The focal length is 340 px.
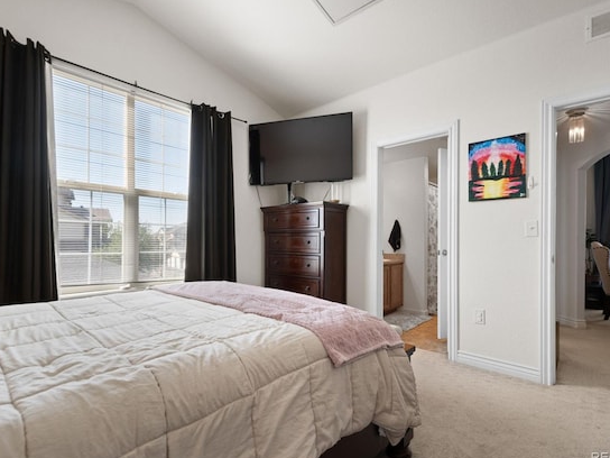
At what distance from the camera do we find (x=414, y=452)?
5.25 feet

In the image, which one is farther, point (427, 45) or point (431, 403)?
point (427, 45)

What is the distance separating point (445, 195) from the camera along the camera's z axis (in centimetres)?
346

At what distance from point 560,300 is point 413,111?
306 cm

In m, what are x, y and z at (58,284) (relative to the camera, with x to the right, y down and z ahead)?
(-1.84, 0.41, 2.55)

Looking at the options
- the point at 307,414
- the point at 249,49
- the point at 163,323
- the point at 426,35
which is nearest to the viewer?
the point at 307,414

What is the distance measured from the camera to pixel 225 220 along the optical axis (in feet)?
11.3

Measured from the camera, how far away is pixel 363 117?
3513 mm

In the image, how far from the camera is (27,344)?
3.54 ft

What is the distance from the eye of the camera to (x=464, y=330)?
2.82 meters

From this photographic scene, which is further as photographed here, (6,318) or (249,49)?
(249,49)

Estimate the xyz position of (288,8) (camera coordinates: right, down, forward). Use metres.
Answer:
(-0.13, -1.74, 2.68)

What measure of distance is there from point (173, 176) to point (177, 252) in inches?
28.9

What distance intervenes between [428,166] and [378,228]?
203 centimetres

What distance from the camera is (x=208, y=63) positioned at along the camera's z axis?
3502mm

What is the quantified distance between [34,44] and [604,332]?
588cm

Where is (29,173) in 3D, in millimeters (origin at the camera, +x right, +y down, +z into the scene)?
(-1875, -379, 2317)

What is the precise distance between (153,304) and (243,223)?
2.11 metres

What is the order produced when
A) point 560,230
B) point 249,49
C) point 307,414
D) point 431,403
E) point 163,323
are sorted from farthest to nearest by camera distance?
point 560,230, point 249,49, point 431,403, point 163,323, point 307,414

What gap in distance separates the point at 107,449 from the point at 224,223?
9.20 ft

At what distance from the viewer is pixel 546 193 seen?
2405mm

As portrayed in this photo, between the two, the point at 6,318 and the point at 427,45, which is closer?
the point at 6,318

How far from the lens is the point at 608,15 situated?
2.18 metres
